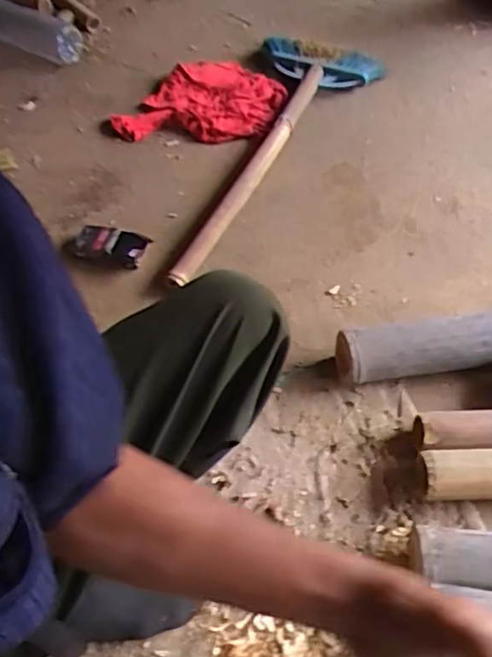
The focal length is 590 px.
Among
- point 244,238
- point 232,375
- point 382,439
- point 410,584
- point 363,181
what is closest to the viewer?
point 410,584

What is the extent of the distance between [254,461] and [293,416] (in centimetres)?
8.6

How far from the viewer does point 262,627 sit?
0.654 metres

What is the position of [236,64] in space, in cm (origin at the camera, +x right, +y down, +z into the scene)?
(-2.0, -54.1, 123.8)

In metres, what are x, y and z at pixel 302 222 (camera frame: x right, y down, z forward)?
(0.097, -0.181, 1.023)

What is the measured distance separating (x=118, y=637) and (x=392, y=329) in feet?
1.705

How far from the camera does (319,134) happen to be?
1156 millimetres

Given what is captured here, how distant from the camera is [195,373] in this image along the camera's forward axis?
1.647 feet

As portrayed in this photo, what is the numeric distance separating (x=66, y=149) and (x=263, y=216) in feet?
1.279

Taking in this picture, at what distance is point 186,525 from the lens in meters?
0.401

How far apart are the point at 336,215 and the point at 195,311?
0.597 metres

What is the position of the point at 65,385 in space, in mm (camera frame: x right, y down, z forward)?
(-100, 32, 329)

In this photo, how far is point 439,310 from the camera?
93.5cm

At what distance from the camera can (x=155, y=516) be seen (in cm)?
39.9

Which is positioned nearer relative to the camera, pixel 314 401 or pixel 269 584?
pixel 269 584

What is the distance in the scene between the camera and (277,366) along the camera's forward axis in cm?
50.4

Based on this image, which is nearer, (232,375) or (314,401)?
(232,375)

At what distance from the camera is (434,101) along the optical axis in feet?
4.063

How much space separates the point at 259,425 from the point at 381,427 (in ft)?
0.541

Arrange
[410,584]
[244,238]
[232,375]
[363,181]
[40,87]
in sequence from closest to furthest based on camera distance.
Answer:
[410,584]
[232,375]
[244,238]
[363,181]
[40,87]

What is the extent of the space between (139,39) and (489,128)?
0.781 metres

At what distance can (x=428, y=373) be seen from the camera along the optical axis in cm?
83.1
